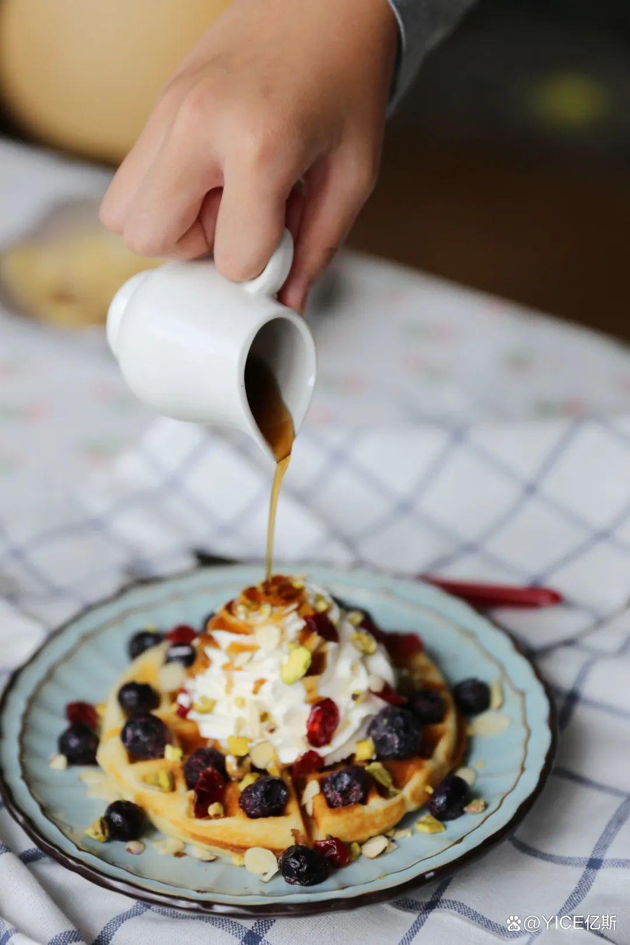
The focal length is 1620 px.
From the image, the width of the whipped cream swirl is estimated at 0.072 m.
Relative to the camera, the whipped cream swirl sits at a depth of 0.541 m.
The estimate for the length of the waffle is 0.110 m.
